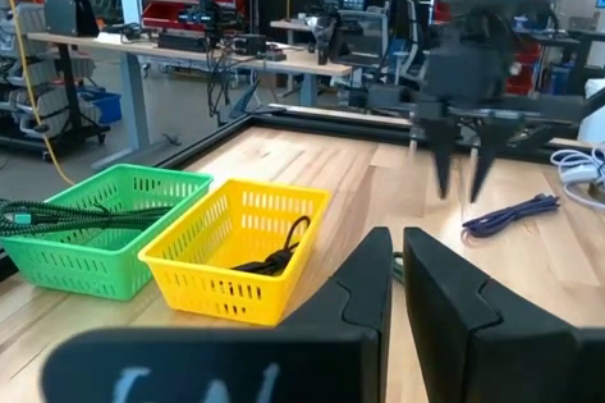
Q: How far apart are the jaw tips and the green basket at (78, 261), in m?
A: 0.314 metres
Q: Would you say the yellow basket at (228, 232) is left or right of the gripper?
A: Left
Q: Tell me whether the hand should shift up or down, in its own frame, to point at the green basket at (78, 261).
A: Down
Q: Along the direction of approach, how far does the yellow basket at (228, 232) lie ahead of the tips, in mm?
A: 286 millimetres
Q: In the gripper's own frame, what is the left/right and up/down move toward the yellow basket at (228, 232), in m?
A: 0.149 metres to the left, 0.144 metres down
